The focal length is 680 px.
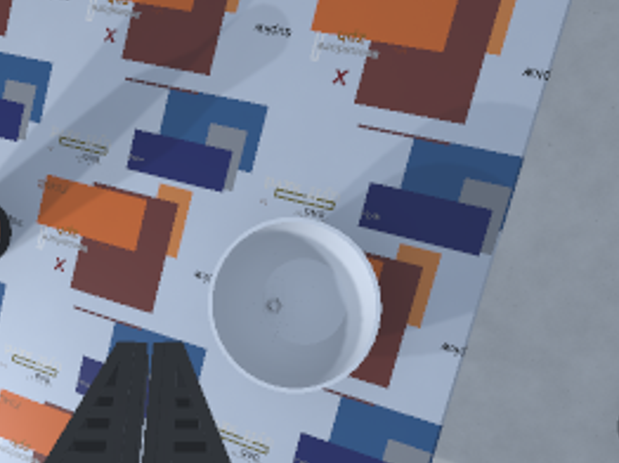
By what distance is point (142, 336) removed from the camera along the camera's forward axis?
1.592ft

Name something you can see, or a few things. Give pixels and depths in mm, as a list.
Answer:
- bowl [308,296]: 459 mm

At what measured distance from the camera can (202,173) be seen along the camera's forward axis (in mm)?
482

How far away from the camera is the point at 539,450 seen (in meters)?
1.210

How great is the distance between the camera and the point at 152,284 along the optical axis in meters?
0.485

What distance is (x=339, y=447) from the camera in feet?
1.494
